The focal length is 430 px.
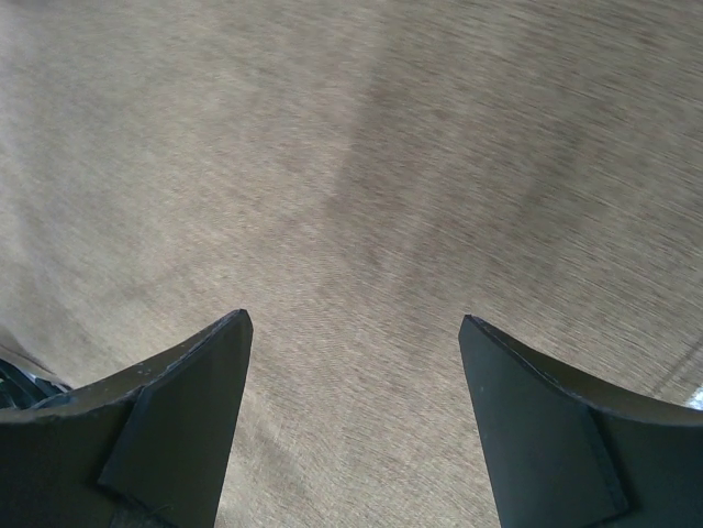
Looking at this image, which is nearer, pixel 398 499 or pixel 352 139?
pixel 352 139

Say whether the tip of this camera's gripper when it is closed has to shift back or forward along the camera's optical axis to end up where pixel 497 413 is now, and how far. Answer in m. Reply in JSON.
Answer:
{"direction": "back", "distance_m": 0.040}

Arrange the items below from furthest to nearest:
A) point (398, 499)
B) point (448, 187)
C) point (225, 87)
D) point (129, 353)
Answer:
1. point (129, 353)
2. point (398, 499)
3. point (225, 87)
4. point (448, 187)

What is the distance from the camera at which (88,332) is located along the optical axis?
32.6cm

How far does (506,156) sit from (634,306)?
0.228ft

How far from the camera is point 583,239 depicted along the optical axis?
0.151m

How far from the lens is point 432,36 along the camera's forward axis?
0.152m

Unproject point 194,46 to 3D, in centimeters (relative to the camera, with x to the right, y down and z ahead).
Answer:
(-7.5, -10.3, 19.8)

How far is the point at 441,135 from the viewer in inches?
6.37

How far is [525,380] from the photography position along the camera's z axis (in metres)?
0.091

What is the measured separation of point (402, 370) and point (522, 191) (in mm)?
98

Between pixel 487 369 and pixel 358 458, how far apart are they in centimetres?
14.7

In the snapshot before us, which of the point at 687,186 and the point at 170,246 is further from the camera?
the point at 170,246

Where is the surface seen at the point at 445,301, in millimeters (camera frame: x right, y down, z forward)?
(38, 14, 183)

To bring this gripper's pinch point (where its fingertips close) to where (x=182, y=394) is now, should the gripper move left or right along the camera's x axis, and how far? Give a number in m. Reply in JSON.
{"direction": "left", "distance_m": 0.036}

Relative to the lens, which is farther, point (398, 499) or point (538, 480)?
point (398, 499)

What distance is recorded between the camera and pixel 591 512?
0.225ft

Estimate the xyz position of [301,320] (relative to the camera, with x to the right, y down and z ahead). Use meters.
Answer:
(-0.028, 0.027, 0.224)

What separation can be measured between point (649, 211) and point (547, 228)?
31mm

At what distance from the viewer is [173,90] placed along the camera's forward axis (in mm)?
213

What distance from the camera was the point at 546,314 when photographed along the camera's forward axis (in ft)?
0.543

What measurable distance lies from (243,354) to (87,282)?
224 millimetres

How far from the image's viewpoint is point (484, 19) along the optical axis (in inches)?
5.63

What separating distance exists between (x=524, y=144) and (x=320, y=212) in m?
0.091

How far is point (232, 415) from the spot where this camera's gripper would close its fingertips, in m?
0.048

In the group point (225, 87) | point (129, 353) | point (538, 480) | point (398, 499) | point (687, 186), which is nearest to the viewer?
point (538, 480)

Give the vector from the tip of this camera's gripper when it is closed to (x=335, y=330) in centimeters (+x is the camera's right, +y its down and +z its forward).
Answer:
(-0.8, 1.1, 6.6)
